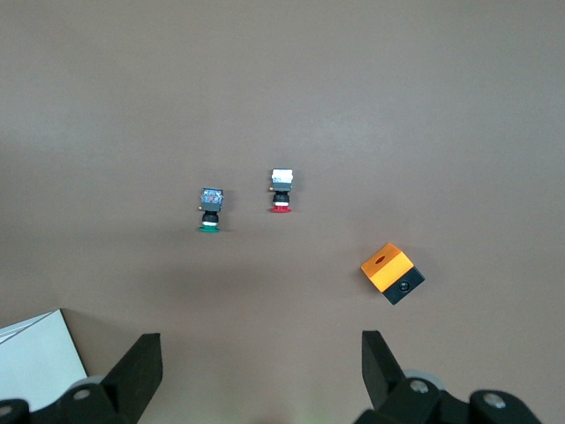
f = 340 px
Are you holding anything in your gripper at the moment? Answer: No, the gripper's fingers are open with nothing between them.
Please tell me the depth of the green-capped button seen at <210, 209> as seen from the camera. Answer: About 609 mm.
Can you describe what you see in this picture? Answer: A plain grey surface holds a few small parts, with a pale box-like object in a lower corner and black gripper fingers along the bottom edge.
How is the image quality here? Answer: Fairly clear, with soft, even lighting
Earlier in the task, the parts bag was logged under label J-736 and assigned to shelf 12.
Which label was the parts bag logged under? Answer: J-736
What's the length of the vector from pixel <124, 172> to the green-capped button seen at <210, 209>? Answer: About 180 mm.
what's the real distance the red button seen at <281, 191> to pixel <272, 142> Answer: About 90 mm.
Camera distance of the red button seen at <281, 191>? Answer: About 612 mm.
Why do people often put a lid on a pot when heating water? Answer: The lid traps heat, so the water boils sooner.
